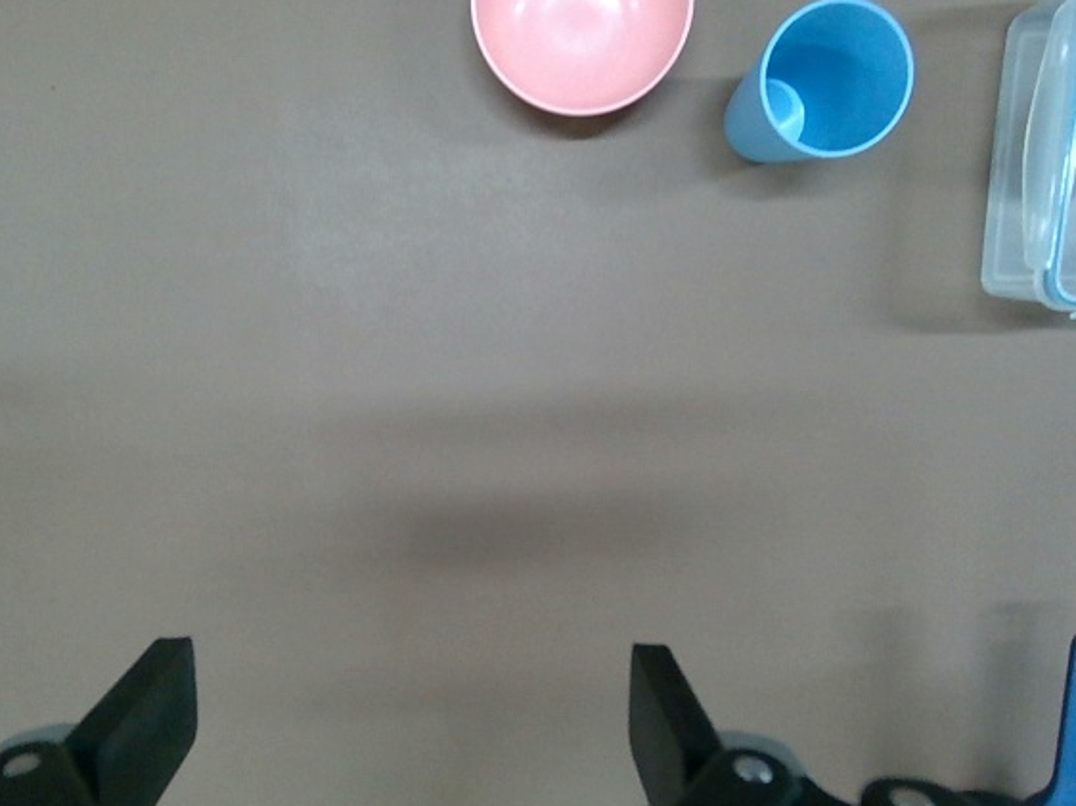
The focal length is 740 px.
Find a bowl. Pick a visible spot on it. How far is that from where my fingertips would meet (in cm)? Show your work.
Where the fingertips would meet: pixel (419, 659), depth ~ 16.4 cm
Bowl: pixel (581, 8), depth ~ 48.5 cm
Ahead = object depth - fingertip depth = 48.5 - 16.4 = 32.1 cm
Right of the fingertips ~ 8.5 cm
Down from the fingertips ~ -31.1 cm
Straight-line distance = sqrt(ahead**2 + right**2 + down**2) = sqrt(32.1**2 + 8.5**2 + (-31.1)**2) = 45.5 cm
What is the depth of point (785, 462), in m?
0.537
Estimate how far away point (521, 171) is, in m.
0.512
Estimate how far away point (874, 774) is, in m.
0.570
